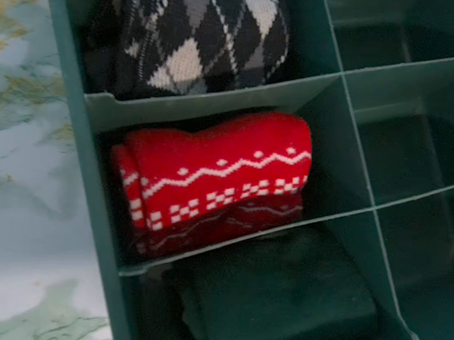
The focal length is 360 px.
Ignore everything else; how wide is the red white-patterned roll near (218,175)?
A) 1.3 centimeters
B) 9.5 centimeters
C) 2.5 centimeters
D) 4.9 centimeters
D) 4.9 centimeters

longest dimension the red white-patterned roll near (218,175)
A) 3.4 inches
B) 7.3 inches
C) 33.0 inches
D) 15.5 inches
A) 3.4 inches

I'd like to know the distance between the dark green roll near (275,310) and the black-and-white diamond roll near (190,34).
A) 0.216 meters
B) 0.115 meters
B) 0.115 meters

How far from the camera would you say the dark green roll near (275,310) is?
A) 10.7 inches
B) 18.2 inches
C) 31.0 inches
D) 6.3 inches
D) 6.3 inches

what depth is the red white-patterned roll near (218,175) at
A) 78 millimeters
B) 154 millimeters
B) 154 millimeters

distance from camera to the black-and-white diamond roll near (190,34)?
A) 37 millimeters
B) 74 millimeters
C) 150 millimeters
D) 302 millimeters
C) 150 millimeters

